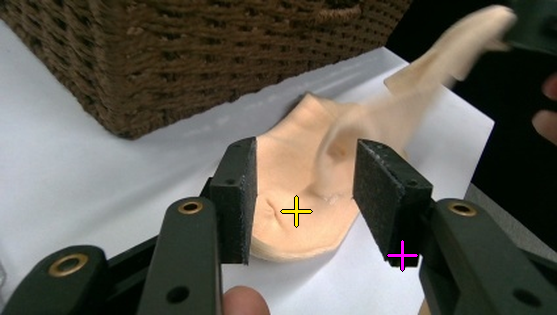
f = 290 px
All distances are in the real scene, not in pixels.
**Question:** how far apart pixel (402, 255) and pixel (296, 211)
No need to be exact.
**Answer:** That's roughly 9 centimetres.

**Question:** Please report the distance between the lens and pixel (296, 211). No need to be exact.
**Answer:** Somewhere near 16 centimetres.

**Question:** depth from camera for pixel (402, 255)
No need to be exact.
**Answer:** Approximately 7 centimetres.

